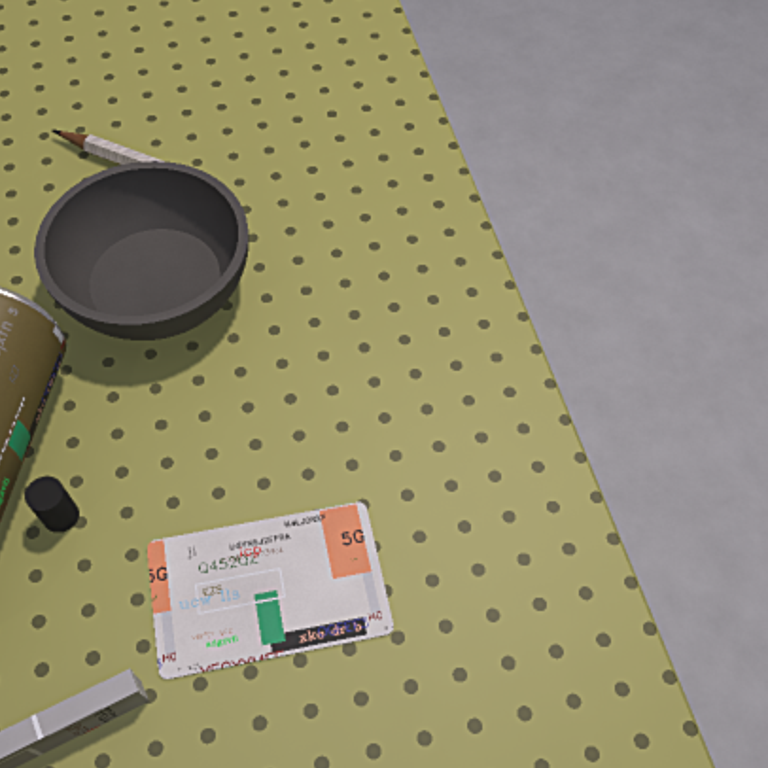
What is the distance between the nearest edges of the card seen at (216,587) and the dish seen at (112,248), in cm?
8 cm
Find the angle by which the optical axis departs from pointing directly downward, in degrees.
32°
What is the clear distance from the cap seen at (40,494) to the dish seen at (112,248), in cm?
7 cm
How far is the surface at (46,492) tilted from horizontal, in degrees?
0°
